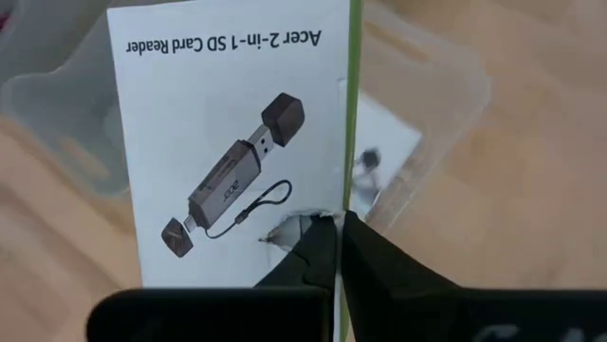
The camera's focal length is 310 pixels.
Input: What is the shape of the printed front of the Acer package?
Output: The printed front of the package is rectangular.
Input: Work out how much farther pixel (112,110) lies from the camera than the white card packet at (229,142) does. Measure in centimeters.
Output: 19.6
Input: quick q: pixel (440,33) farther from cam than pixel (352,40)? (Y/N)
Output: Y
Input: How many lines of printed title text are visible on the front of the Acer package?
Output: One line
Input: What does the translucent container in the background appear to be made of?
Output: The container appears to be made of plastic.
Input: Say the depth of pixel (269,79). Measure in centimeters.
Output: 9.5
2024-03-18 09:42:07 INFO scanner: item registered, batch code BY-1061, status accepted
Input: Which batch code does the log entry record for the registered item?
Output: The log entry records the batch code BY-1061.
